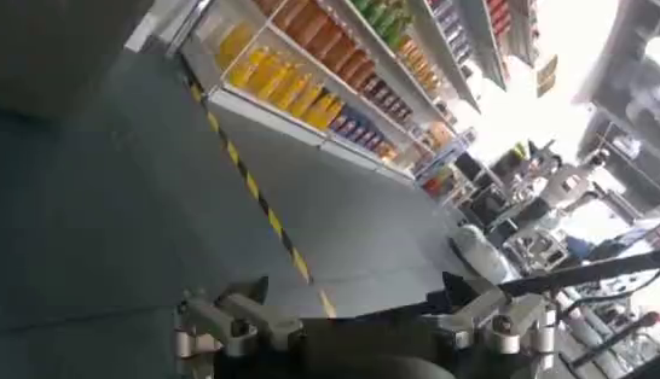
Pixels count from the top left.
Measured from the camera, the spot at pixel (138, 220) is 3.1 feet away.
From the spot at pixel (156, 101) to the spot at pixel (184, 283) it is 2.7 feet.
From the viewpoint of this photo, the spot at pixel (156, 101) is 4.8 feet away.
